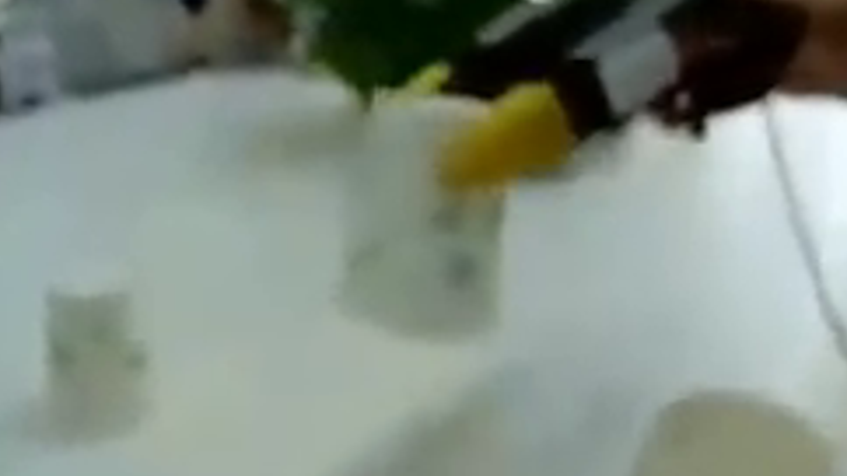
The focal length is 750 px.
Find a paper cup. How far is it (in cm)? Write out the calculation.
Position in the image: (418, 243)
Opposite edges: (417, 334), (431, 100)
Size in the image = √((431 − 417)² + (334 − 100)²) = 234 px
Real size ≈ 8.6 cm
Depth = focal length × real size ÷ size in the image = 750 × 8.6 ÷ 234 = 27.6 cm
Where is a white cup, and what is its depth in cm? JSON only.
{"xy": [729, 474], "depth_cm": 19.8}
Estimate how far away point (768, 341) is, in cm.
48.3
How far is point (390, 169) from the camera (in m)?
0.27
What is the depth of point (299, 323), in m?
0.51
